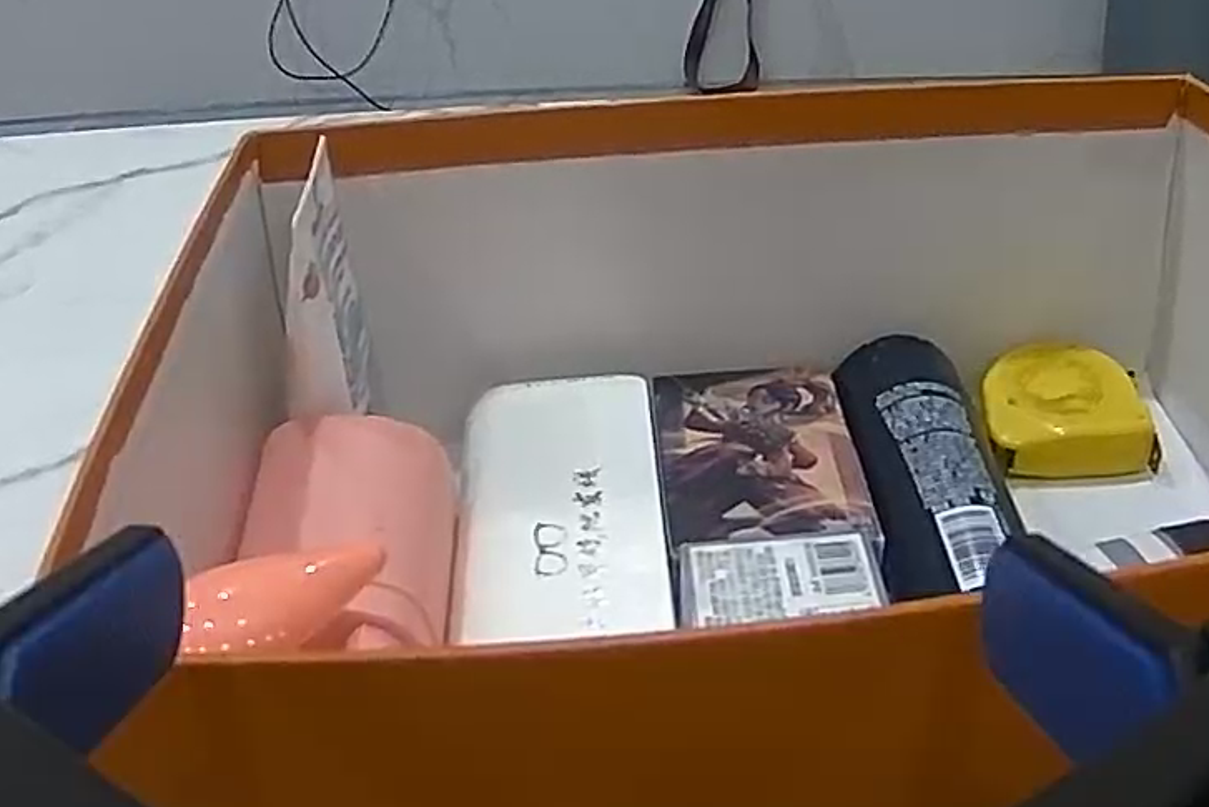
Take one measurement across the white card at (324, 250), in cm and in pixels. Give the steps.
True size ≈ 7.1 cm
Edge pixels: (320, 145), (331, 413)
Apparent size = √((331 − 320)² + (413 − 145)²) = 268 px
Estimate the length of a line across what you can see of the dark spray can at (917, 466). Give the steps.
True size ≈ 3.3 cm
Edge pixels: (865, 480), (981, 450)
Apparent size = √((981 − 865)² + (480 − 450)²) = 120 px
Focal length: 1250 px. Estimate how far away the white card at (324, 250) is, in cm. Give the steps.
Depth = focal length × true size ÷ apparent size = 1250 × 7.1 ÷ 268 = 33.1 cm
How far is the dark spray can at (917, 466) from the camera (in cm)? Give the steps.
Depth = focal length × true size ÷ apparent size = 1250 × 3.3 ÷ 120 = 34.4 cm
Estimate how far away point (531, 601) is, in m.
0.29
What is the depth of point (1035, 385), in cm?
37.2
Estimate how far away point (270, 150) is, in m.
0.34
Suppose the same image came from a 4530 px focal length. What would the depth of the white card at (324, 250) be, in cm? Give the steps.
Depth = focal length × true size ÷ apparent size = 4530 × 7.1 ÷ 268 = 120.0 cm
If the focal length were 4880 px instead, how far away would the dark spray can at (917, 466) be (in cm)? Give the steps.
Depth = focal length × true size ÷ apparent size = 4880 × 3.3 ÷ 120 = 134.2 cm
